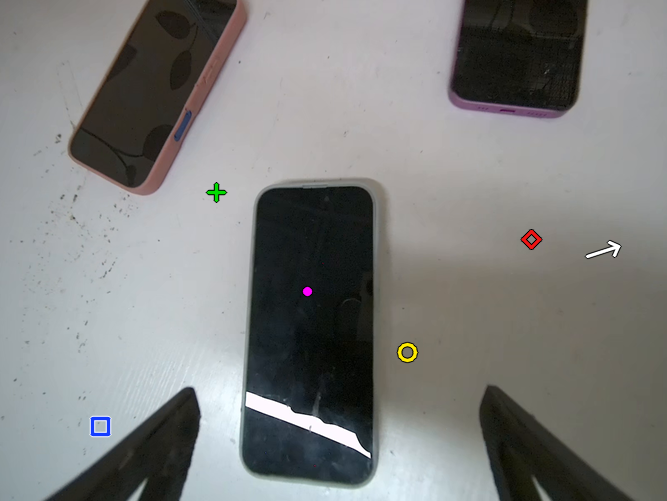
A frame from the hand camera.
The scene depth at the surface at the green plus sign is 0.188 m.
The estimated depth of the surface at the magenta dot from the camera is 0.159 m.
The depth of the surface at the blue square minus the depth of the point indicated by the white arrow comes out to 0.029 m.
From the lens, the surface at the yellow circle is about 0.156 m away.
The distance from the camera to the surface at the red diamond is 0.155 m.
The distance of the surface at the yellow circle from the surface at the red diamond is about 0.091 m.
